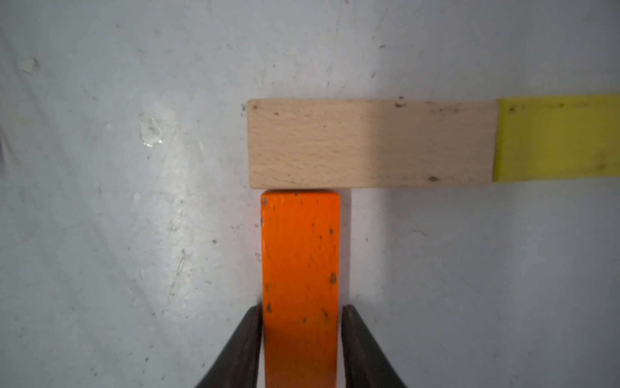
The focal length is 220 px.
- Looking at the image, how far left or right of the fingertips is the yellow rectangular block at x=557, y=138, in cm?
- right: 9.1cm
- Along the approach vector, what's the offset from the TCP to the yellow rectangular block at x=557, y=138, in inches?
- 0.6in
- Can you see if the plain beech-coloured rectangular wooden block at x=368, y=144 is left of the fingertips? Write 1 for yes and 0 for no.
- 0
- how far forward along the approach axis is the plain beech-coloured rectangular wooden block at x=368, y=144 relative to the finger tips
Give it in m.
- 0.012m
